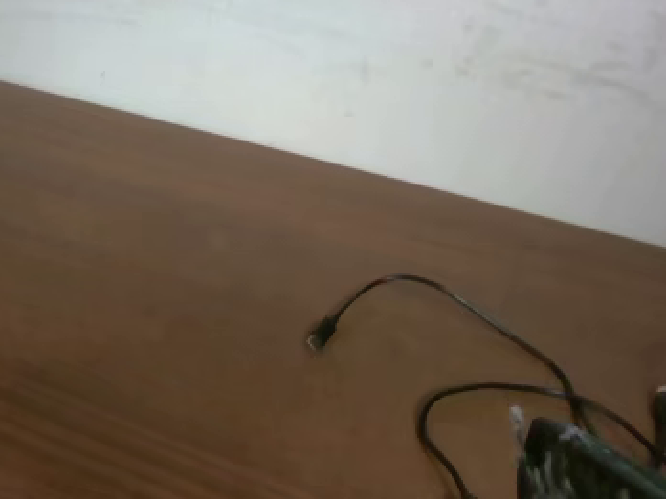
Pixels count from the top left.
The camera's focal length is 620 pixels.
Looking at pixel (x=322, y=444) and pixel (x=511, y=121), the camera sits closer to pixel (x=322, y=444).
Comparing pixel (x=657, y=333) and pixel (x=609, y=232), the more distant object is pixel (x=609, y=232).
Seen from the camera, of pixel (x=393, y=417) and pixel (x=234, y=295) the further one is pixel (x=234, y=295).
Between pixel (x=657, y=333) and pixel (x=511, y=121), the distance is 21.6 cm.
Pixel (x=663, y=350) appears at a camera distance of 47.3 cm.
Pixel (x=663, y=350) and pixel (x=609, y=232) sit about 18.4 cm from each other.
